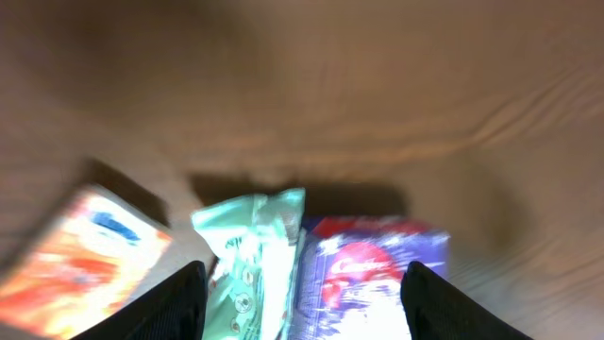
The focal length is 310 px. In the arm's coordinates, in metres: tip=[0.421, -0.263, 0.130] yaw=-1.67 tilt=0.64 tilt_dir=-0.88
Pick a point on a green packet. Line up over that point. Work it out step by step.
Green packet: at (248, 226)
Going straight down, the gripper lands at: (227, 223)
Error right in the image ≈ 0.012 m
Error up in the image ≈ -0.002 m
Image right, in the arm's axes = (cos(yaw), sin(yaw)) = (cos(-1.67), sin(-1.67)) = (-0.099, -0.995)
Image up, in the arm's axes = (-sin(yaw), cos(yaw)) = (0.995, -0.099)
Move = error right · image right + error up · image up = 0.012 · (-0.099, -0.995) + (-0.002) · (0.995, -0.099) = (-0.003, -0.012) m
Goal = tip + move = (0.421, -0.263) + (-0.003, -0.012) = (0.418, -0.275) m
Distance to move = √((-0.003)² + (-0.012)²) = 0.012 m
Already lined up (within 0.02 m)? 0.012 < 0.02, so yes
